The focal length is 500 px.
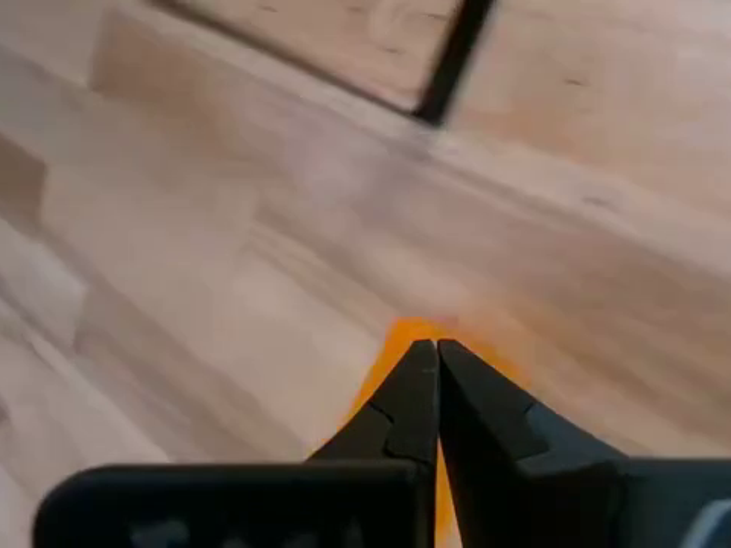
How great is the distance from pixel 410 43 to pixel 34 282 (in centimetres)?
23.6

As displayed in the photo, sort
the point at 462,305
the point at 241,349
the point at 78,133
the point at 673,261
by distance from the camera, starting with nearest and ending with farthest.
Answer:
1. the point at 673,261
2. the point at 462,305
3. the point at 241,349
4. the point at 78,133

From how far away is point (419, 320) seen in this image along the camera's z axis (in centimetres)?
15.8

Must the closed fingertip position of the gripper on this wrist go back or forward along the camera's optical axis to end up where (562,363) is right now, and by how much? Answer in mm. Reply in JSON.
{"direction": "forward", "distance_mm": 28}

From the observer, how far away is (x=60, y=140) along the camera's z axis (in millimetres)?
250

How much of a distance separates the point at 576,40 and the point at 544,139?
27 mm

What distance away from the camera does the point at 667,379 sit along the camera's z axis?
0.123m

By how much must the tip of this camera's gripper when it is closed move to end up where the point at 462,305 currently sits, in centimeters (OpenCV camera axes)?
(1.3, -0.9, 4.2)

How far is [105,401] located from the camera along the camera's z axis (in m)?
0.245

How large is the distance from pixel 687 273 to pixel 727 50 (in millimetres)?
54

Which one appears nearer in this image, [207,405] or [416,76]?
[416,76]

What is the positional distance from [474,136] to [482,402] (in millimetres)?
95

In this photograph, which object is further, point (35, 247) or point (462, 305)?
point (35, 247)

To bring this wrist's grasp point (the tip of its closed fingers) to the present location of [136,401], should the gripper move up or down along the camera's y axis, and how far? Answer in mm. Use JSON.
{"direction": "down", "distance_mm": 41}

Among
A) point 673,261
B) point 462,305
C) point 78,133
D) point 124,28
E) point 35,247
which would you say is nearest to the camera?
point 673,261

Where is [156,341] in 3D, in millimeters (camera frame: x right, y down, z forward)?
(-92, 30, 223)

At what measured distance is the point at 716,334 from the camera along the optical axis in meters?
0.117

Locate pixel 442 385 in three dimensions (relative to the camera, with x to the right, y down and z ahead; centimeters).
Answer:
(1.4, 1.9, 8.5)

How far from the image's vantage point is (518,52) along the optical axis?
0.136 metres

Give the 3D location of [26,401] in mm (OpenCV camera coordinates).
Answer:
(-187, 70, 282)

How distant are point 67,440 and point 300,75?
0.736ft

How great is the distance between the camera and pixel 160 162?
21.4 centimetres

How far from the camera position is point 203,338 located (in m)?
0.208

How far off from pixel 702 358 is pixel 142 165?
219 millimetres

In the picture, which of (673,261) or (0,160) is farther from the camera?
(0,160)

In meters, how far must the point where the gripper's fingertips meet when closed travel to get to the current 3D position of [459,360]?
0.017

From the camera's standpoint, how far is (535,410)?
0.229ft
